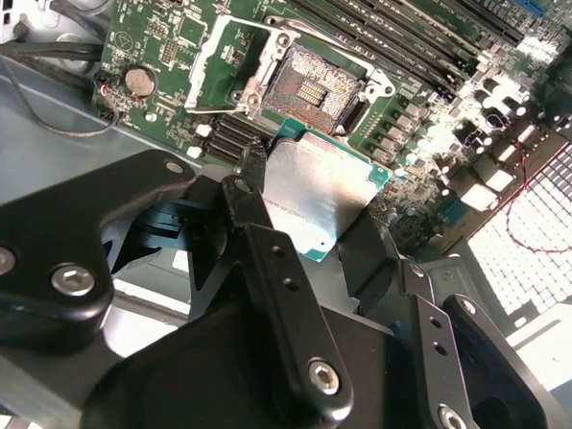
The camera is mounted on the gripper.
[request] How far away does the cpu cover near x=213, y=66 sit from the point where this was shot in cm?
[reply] 26.6 centimetres
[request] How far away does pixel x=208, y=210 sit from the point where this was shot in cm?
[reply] 11.2 centimetres
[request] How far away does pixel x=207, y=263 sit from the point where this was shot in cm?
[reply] 10.8 centimetres
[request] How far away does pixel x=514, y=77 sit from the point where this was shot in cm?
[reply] 26.5 centimetres
